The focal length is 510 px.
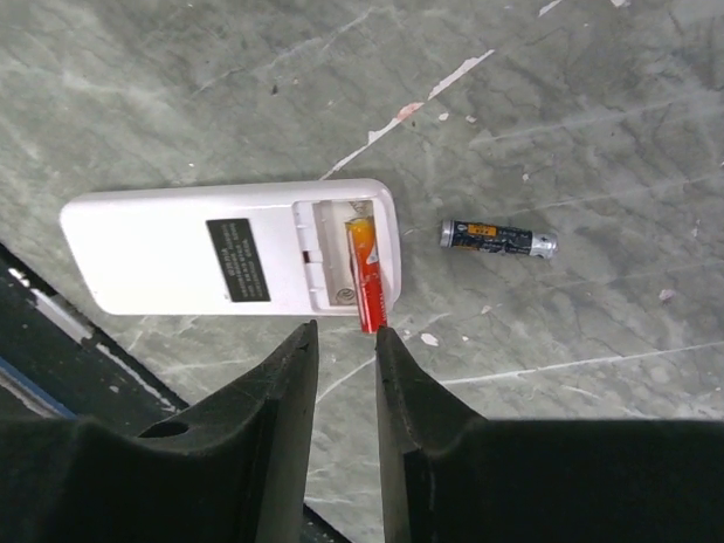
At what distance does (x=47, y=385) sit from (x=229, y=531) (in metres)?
0.272

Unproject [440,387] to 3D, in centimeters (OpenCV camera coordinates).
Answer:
(1.5, 2.2, 9.6)

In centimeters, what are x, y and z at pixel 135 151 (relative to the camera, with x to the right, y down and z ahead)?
(-8.9, -4.7, 19.8)

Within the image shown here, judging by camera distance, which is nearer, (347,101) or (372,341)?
(347,101)

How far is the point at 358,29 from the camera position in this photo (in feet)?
0.533

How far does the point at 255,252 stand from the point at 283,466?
0.113m

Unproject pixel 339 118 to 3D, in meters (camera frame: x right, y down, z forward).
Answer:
(-0.008, -0.054, 0.178)

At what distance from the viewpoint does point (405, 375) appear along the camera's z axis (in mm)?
101

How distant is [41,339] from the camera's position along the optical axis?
0.856ft

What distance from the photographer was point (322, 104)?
17.7 cm

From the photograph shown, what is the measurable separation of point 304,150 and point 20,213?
0.136m

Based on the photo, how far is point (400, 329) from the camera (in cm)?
22.2

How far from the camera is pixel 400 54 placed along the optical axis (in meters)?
0.165

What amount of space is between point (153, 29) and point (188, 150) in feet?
0.139

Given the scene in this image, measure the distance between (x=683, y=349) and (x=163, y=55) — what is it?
23.0cm

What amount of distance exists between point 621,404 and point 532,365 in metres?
0.046

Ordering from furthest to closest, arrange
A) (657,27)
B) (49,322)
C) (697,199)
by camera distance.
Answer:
(49,322), (697,199), (657,27)

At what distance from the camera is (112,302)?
0.217 m

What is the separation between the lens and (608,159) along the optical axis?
17.2 centimetres

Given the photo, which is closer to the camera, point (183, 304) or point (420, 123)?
point (420, 123)

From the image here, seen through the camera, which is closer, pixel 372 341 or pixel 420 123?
pixel 420 123

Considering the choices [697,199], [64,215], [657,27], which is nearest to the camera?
[657,27]

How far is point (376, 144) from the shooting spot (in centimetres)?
18.1
